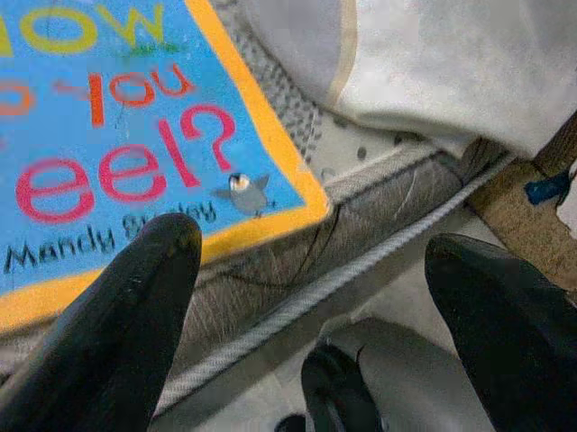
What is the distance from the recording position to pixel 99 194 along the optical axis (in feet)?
0.428

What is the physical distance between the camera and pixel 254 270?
0.144m

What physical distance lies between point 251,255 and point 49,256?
0.067 meters

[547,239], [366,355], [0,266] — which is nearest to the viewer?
[0,266]

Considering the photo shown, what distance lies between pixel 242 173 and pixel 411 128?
0.085 m

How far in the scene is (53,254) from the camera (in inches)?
4.65

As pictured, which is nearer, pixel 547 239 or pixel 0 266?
pixel 0 266

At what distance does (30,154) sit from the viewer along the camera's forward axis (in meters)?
0.130

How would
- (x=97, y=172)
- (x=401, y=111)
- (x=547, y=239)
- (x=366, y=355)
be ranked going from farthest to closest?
(x=547, y=239)
(x=366, y=355)
(x=401, y=111)
(x=97, y=172)

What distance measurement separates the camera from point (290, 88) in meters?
0.182

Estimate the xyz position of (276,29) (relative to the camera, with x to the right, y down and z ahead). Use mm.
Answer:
(-7, -88, 173)

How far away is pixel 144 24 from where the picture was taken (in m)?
0.175

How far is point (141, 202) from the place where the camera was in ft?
0.434

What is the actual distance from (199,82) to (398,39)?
89 mm

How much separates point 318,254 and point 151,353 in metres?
0.101

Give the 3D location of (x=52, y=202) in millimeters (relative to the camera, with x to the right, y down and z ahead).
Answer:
(-82, -4, 125)

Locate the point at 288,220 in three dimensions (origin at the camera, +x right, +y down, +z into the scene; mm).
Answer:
(-1, 3, 143)

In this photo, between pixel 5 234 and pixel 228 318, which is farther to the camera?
pixel 228 318

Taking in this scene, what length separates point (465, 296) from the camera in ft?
0.271

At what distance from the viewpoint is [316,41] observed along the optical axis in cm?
16.1

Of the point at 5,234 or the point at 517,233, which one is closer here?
the point at 5,234

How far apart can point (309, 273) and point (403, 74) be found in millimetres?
96

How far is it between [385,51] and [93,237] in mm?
133
